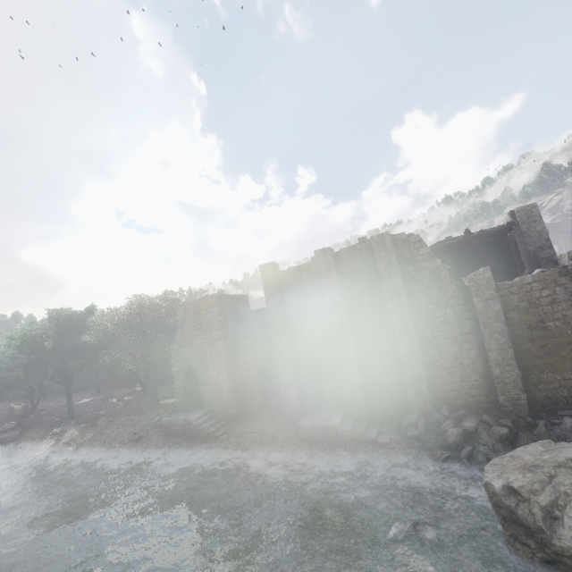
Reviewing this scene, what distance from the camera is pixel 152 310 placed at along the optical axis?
30828mm

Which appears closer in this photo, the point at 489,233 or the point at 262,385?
the point at 489,233

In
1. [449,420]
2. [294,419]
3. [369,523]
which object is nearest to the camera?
[369,523]

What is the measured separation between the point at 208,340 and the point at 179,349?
11.3ft

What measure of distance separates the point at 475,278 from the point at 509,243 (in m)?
10.3

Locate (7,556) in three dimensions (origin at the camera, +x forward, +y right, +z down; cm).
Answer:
(1390, -1353, 1314)

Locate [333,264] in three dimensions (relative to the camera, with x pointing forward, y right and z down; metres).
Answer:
(21.39, 3.58, -1.64)

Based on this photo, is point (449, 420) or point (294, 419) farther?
point (294, 419)

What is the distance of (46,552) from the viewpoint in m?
13.7

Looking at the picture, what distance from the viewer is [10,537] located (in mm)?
15273

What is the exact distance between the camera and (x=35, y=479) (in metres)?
21.0

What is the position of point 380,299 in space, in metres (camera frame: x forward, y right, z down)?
(20.38, 6.72, 0.99)

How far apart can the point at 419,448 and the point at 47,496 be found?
23.8 metres

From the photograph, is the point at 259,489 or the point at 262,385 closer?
the point at 259,489

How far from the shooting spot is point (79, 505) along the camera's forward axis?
17.2 m

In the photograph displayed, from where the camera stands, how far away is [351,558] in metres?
11.0

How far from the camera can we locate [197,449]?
69.4 feet

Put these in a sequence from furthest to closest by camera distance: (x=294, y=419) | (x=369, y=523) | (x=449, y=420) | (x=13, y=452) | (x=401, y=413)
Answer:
1. (x=13, y=452)
2. (x=294, y=419)
3. (x=401, y=413)
4. (x=449, y=420)
5. (x=369, y=523)

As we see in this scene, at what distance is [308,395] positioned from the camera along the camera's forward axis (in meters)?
22.1

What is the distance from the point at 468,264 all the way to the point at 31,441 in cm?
4475

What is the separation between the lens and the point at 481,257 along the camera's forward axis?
26062 millimetres

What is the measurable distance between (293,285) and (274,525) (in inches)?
587

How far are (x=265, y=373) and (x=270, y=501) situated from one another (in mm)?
13547
